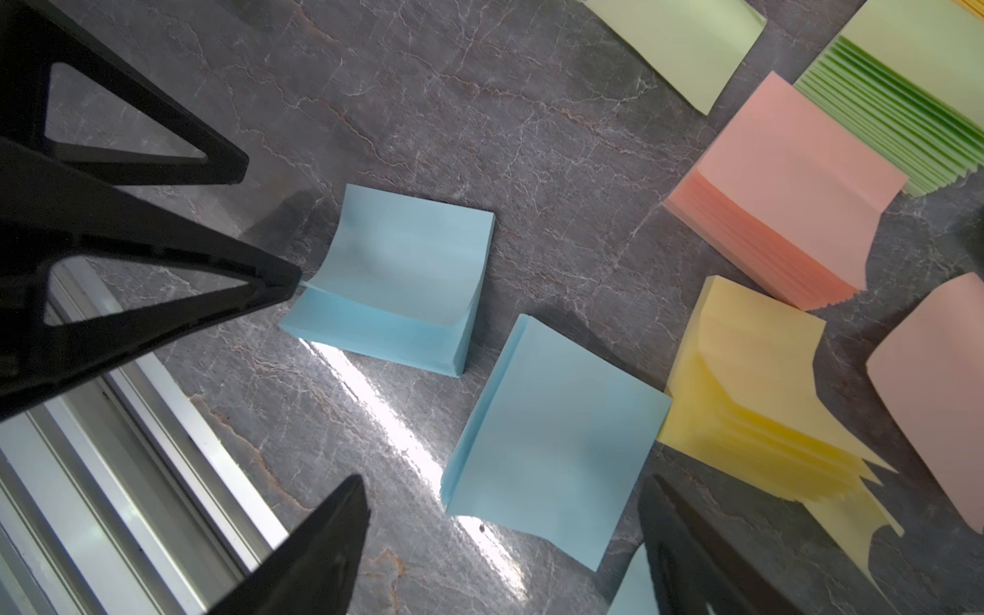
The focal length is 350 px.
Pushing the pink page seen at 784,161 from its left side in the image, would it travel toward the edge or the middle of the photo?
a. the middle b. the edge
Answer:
b. the edge
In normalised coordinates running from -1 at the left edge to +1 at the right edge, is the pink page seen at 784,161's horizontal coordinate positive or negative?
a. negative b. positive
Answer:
b. positive
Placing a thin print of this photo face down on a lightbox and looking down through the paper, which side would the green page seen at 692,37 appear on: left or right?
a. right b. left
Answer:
b. left
